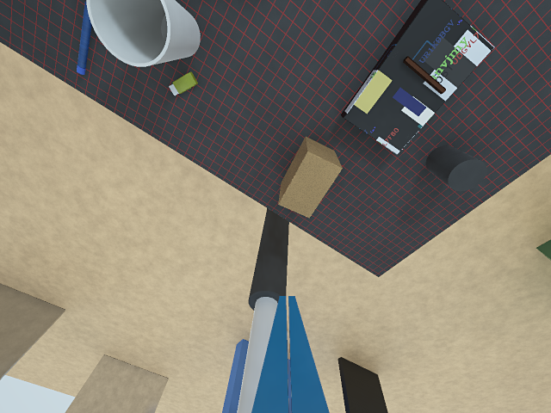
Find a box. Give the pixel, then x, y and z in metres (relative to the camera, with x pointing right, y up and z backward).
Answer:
(309, 177), at (0.047, 0.040, -0.320)

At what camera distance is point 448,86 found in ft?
0.978

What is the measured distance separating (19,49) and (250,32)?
338 mm

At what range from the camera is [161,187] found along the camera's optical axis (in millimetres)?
1266

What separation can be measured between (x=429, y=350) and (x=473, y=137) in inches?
84.84

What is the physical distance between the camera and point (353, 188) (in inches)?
16.05

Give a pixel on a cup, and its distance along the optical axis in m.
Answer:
(145, 30), 0.282 m

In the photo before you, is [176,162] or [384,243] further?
[176,162]

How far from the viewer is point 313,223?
452 mm

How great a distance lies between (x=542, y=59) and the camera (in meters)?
0.298

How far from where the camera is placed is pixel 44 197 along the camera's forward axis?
1.360m

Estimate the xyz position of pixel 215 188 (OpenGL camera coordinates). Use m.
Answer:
(-0.320, 0.094, -1.247)

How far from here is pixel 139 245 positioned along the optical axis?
1500mm

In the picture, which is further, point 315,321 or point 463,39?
point 315,321

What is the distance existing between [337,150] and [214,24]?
24.2cm

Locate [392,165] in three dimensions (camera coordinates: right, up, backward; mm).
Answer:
(191, 67, -382)

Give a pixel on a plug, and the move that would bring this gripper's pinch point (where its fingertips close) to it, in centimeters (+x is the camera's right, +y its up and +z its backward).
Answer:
(183, 83), offset (-13.8, 22.4, -22.5)

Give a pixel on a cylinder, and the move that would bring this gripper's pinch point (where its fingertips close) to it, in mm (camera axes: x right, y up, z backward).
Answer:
(455, 168), offset (236, 99, -201)

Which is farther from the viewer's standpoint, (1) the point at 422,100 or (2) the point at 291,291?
(2) the point at 291,291

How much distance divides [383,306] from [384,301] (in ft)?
0.180

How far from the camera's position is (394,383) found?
214.8 cm

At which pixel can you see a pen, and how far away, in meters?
(84,42), 0.318 meters
